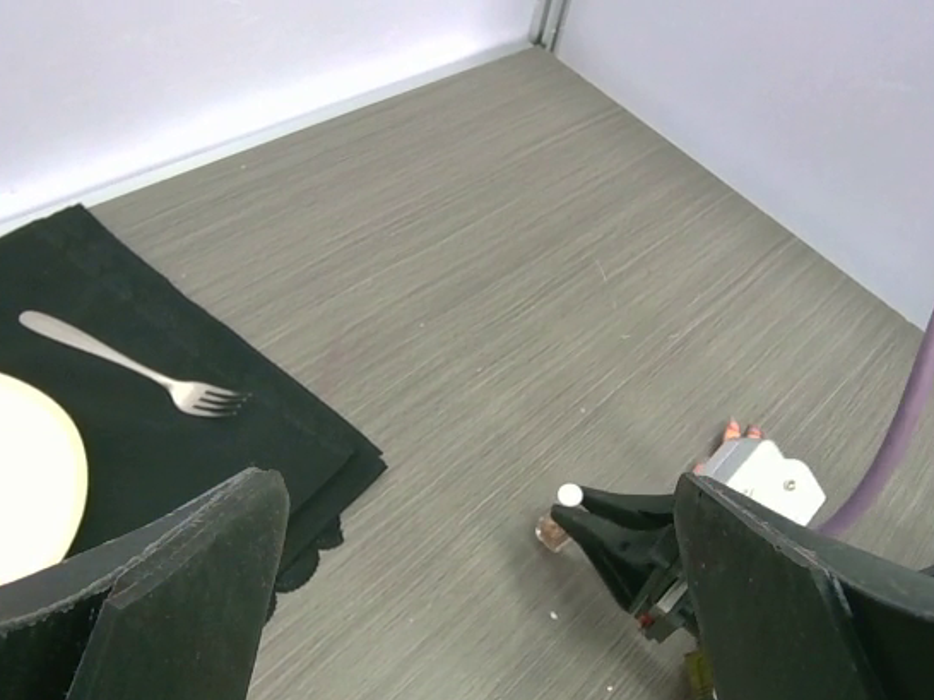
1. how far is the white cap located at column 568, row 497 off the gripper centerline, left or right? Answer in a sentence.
Measured left/right from the fingertips, the white cap located at column 568, row 497 sits 5.1 centimetres right.
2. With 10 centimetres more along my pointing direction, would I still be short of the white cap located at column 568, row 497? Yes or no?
yes
